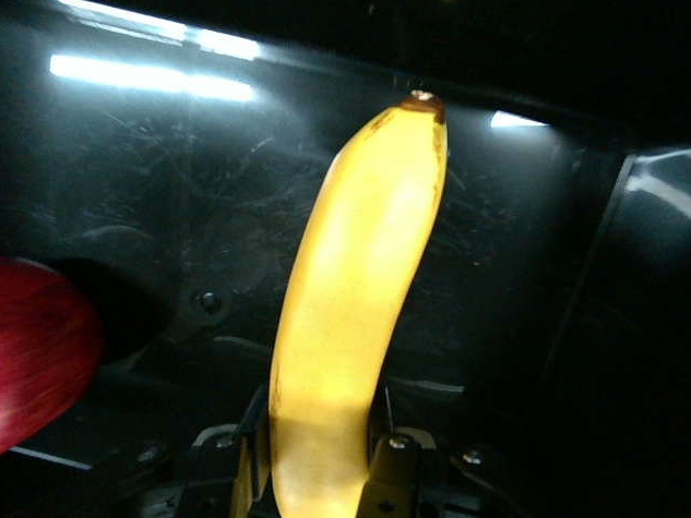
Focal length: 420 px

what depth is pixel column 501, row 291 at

0.172m

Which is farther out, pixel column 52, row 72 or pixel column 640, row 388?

pixel column 52, row 72

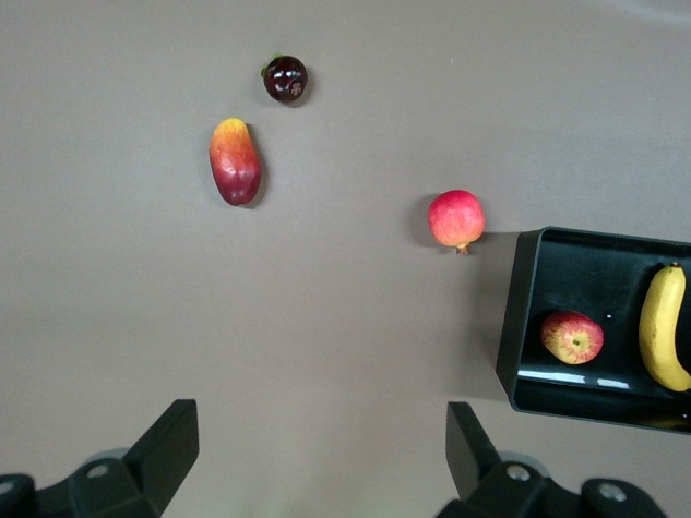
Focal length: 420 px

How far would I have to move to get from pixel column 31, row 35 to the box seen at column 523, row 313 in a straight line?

0.810m

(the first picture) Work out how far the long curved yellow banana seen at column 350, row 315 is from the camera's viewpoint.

0.111m

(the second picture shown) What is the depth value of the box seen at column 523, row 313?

0.543m

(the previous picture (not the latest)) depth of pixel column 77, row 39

0.165m

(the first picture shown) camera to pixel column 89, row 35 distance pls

0.164m

